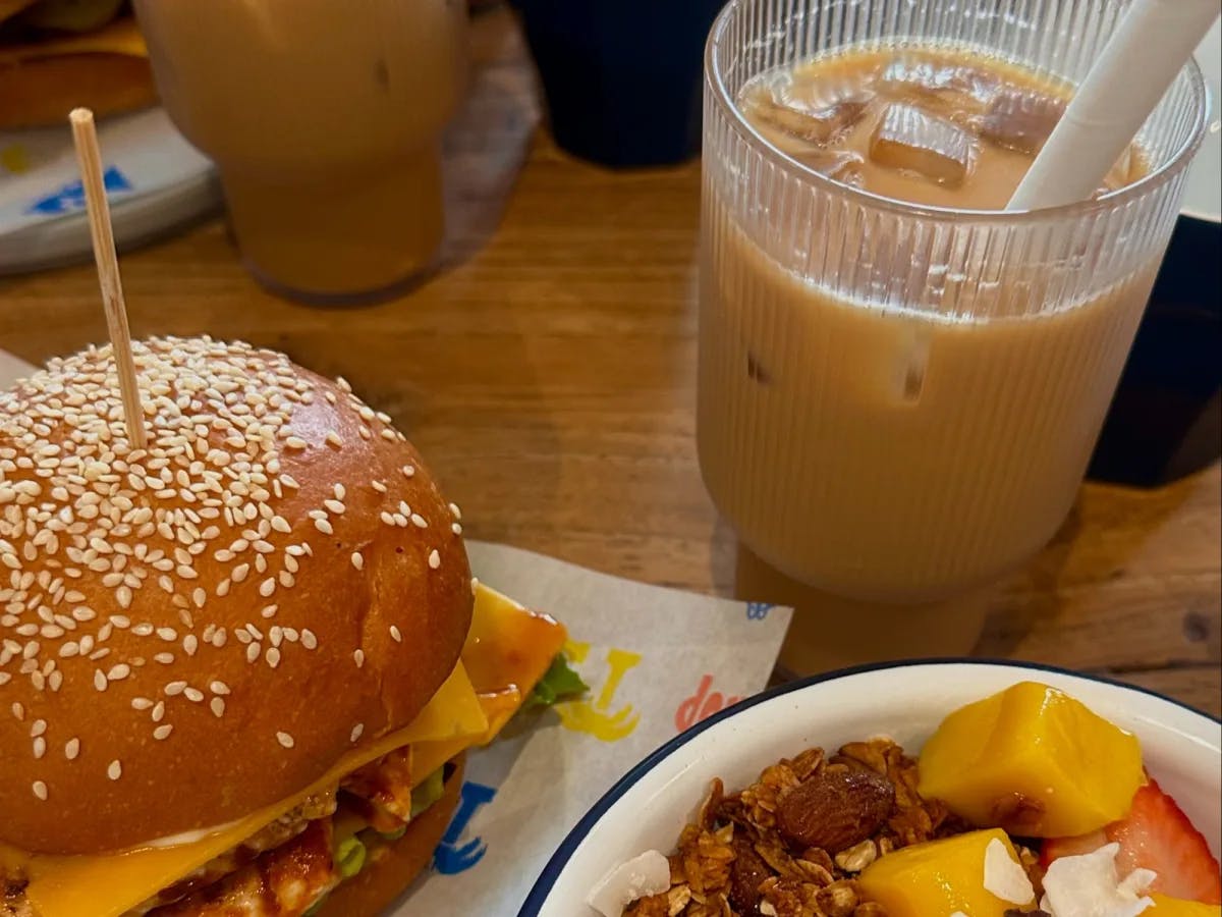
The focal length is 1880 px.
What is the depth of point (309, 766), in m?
0.330
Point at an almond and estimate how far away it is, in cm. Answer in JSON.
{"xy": [835, 808], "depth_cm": 31.4}
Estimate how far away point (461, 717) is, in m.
0.360
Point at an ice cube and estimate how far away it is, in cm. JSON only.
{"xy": [807, 117], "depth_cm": 35.2}
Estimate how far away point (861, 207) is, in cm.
31.5
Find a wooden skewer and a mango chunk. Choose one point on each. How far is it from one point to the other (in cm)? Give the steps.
Wooden skewer: at (108, 270), depth: about 31.7 cm
Mango chunk: at (1033, 764), depth: about 30.4 cm
Offset across the image: about 17.3 cm
Depth offset = 31.7 - 30.4 = 1.3 cm
Straight-line distance = sqrt(offset across the image^2 + depth offset^2) = sqrt(17.3^2 + 1.3^2) = 17.3 cm
